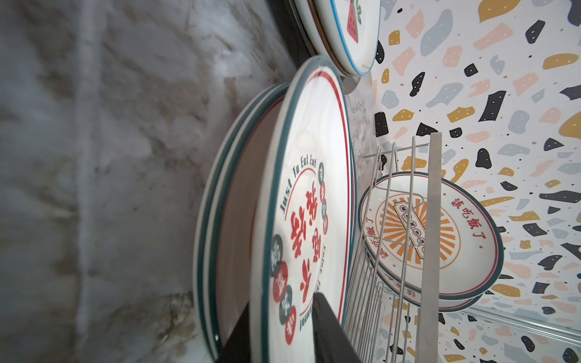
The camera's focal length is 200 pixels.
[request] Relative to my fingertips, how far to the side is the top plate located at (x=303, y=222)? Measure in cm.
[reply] right by 1.2 centimeters
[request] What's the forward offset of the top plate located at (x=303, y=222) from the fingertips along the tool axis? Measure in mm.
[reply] approx. 52 millimeters
